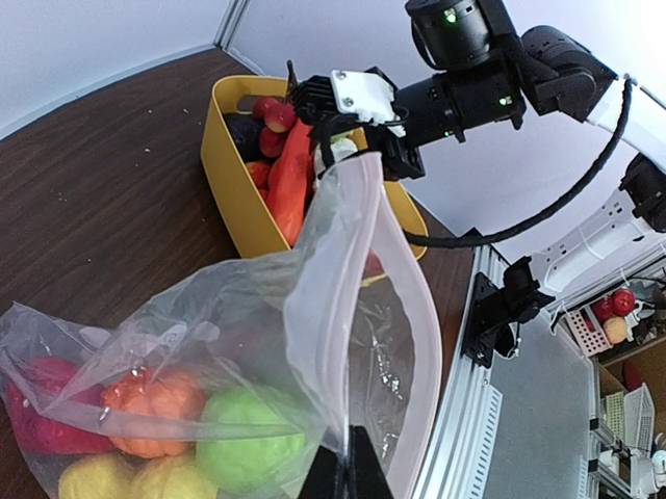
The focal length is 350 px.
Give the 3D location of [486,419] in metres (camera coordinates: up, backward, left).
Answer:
(-0.252, -0.484, -0.230)

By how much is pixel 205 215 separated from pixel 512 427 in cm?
58.2

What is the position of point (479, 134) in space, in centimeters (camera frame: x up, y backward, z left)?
(24.0, -60.3, -26.2)

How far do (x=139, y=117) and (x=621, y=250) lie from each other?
3.117ft

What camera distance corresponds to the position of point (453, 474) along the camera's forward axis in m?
0.403

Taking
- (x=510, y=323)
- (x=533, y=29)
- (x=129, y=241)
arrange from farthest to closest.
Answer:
(x=510, y=323)
(x=129, y=241)
(x=533, y=29)

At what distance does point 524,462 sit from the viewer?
47.8 centimetres

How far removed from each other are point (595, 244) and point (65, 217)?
0.662 m

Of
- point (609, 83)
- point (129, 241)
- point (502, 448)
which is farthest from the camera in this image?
point (502, 448)

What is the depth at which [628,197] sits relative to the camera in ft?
1.135

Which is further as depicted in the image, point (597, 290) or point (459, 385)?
point (597, 290)

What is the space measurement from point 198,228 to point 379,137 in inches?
9.57

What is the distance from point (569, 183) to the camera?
591 millimetres

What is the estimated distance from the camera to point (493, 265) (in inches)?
28.58

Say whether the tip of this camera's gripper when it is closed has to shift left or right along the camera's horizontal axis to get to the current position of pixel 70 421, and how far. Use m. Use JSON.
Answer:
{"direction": "left", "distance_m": 0.231}

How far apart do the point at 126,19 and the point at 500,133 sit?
2.229 ft

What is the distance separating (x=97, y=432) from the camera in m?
0.215

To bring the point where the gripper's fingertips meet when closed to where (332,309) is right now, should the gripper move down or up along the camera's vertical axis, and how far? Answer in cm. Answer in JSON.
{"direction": "up", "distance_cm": 4.0}

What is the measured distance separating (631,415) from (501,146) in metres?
1.278

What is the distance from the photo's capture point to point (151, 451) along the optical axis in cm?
21.3

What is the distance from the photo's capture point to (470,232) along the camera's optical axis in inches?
29.61

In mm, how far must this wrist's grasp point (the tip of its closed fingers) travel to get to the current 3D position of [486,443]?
486

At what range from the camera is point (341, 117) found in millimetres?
236

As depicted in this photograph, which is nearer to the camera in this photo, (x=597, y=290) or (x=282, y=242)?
(x=282, y=242)

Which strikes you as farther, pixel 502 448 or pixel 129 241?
pixel 502 448

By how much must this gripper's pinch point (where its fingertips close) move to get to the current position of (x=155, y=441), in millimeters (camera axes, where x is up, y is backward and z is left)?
(-83, -121, 141)

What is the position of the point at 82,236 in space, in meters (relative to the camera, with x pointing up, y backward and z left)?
(0.026, -0.313, 0.284)
